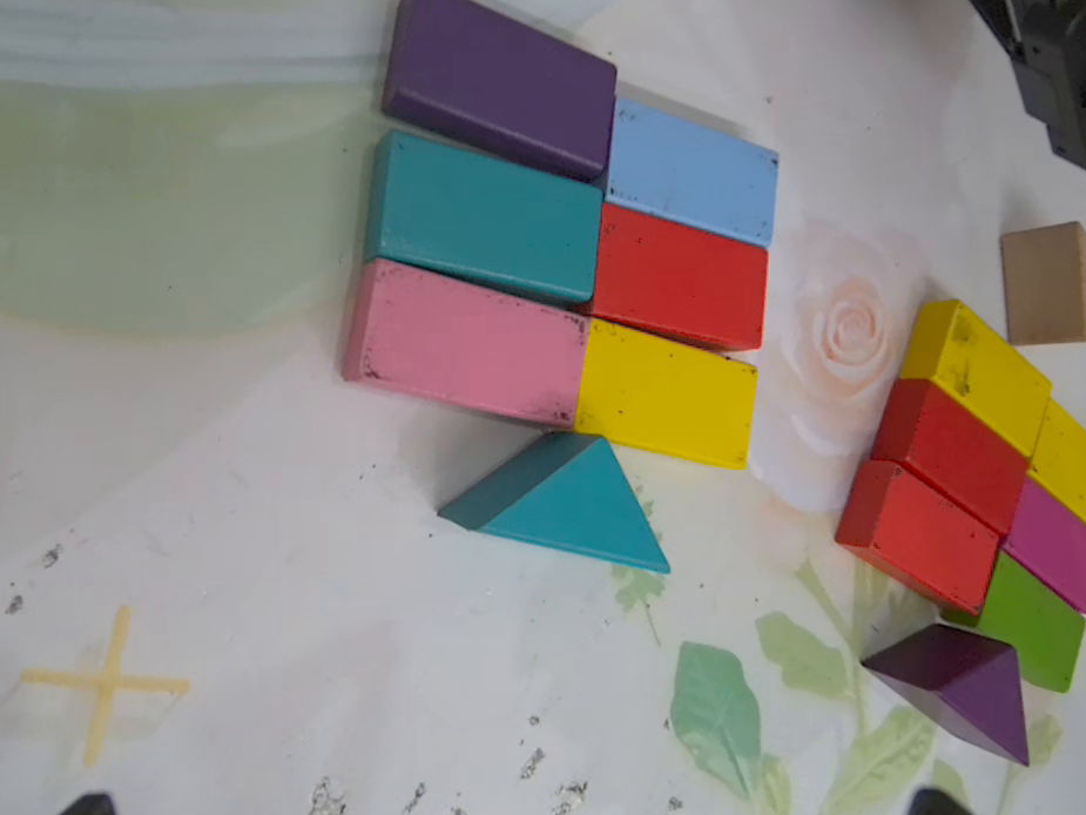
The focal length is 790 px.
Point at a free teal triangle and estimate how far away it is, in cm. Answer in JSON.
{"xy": [557, 498], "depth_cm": 19.2}
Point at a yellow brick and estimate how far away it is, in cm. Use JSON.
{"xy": [666, 396], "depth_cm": 22.3}
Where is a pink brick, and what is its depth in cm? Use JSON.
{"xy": [446, 342], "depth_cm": 19.5}
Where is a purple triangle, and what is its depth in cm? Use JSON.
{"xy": [948, 669], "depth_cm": 26.0}
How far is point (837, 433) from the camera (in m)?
0.27
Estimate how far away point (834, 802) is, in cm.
26.8
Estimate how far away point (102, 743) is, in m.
0.17
